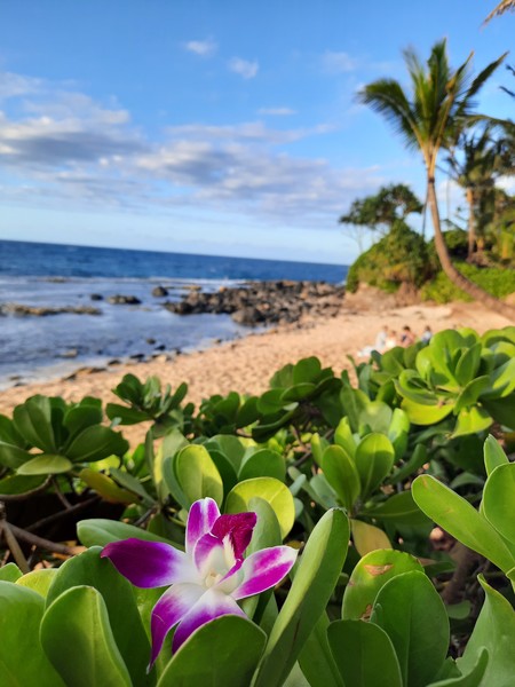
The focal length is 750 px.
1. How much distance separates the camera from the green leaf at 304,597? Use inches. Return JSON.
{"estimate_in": 11}
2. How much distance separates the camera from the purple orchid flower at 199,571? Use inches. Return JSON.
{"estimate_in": 11}
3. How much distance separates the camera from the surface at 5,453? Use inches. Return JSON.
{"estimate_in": 12}
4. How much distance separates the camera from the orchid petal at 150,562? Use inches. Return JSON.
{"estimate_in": 11}
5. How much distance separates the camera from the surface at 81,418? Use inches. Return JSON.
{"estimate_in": 12}
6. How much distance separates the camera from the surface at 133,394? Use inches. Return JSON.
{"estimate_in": 13}
